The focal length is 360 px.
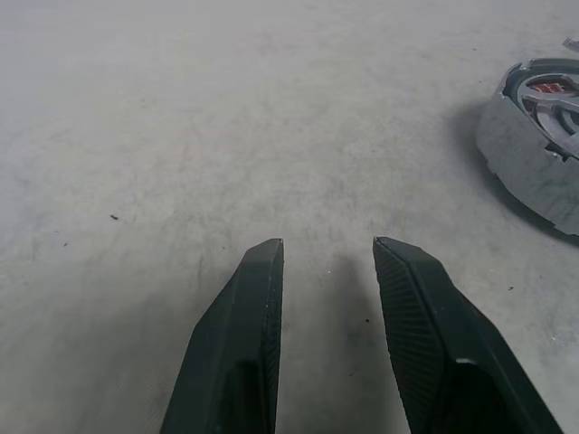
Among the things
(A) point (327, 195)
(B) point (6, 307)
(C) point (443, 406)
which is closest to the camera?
(C) point (443, 406)

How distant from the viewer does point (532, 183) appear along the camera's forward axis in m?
0.10

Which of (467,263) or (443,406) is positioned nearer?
(443,406)

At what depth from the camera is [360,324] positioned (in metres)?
0.08

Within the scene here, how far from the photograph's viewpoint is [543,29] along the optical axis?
0.21 metres

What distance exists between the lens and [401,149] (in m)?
0.13

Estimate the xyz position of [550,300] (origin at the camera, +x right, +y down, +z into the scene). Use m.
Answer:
(0.068, 0.021, 0.092)

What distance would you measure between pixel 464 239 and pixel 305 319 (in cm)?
5.6

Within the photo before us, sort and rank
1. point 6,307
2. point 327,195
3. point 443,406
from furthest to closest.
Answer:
point 327,195, point 6,307, point 443,406

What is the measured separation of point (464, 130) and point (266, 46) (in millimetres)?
102

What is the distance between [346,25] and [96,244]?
176mm

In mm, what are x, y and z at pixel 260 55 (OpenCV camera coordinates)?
(-15, -79, 169)

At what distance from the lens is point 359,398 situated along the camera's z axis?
0.234 ft

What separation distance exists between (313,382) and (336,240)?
0.136 feet

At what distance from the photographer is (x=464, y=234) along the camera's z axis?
10.7cm

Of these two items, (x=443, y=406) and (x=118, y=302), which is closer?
(x=443, y=406)

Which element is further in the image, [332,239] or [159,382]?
[332,239]

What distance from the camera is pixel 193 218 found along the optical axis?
10.6 cm

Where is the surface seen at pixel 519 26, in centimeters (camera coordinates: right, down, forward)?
(13.7, -11.7, 21.1)

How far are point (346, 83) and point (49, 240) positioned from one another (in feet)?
0.42

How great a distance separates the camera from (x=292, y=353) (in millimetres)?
77

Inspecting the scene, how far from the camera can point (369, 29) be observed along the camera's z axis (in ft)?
0.65

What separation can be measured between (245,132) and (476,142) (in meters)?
0.09
